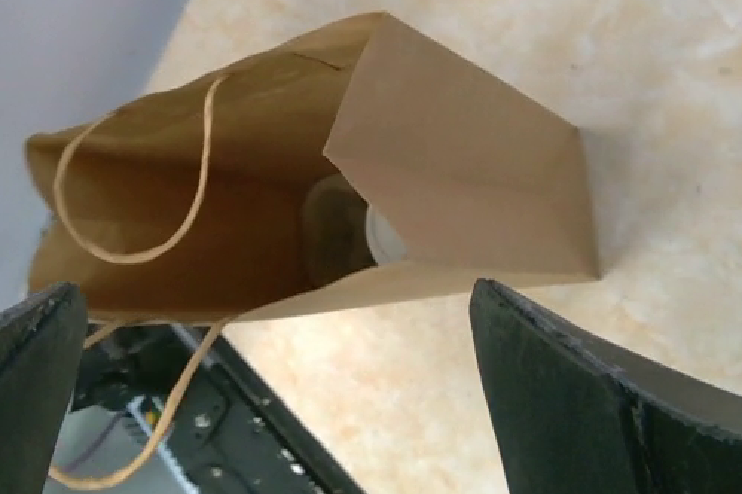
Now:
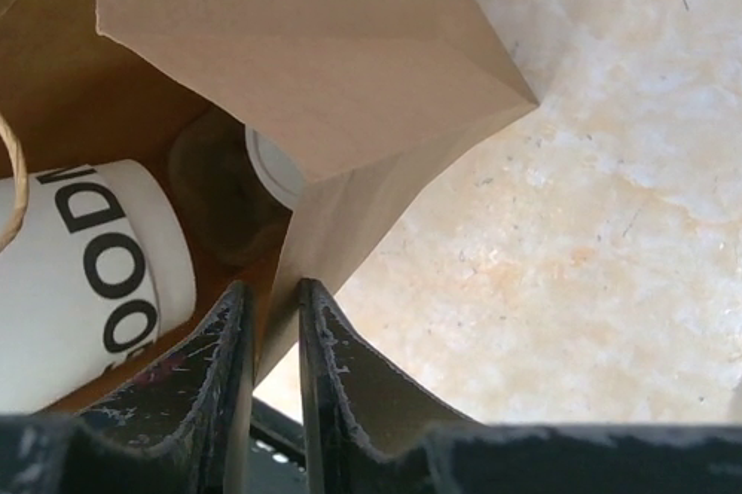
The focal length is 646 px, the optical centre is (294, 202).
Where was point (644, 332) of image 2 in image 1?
hidden
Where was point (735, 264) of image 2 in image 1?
hidden
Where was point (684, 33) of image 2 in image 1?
[693, 210]
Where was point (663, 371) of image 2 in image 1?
hidden
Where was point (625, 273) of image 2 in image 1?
hidden
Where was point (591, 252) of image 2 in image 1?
hidden
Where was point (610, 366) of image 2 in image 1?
hidden
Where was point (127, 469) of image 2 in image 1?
on the gripper
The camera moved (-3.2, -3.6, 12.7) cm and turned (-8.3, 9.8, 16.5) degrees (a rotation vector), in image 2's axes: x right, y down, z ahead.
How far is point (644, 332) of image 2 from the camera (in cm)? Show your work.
Match in image 1: hidden, so can't triangulate
Depth: about 38.1 cm
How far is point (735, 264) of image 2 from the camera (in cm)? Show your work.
Match in image 1: hidden, so can't triangulate
Depth: about 35.4 cm
